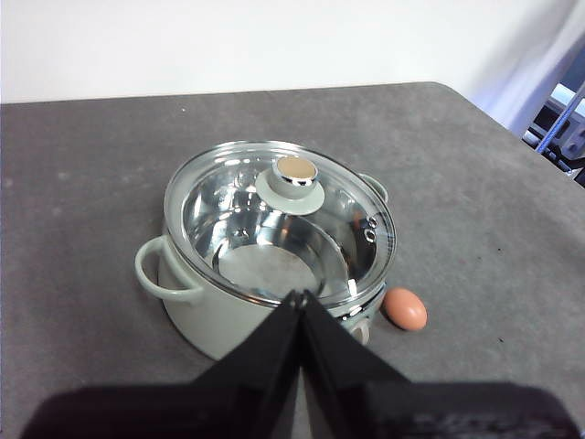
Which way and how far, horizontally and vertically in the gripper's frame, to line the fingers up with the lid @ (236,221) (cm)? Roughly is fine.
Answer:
Left by 8 cm and down by 11 cm
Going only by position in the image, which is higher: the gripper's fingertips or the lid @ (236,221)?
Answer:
The lid @ (236,221)
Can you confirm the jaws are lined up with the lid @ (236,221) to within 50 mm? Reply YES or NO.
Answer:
NO
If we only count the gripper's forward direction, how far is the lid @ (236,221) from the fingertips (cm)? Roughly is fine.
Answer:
35 cm
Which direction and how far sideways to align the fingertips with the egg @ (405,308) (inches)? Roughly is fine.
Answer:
Right by 5 in
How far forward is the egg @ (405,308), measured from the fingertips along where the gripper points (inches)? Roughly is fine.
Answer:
13 in
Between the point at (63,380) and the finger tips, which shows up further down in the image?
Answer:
The point at (63,380)
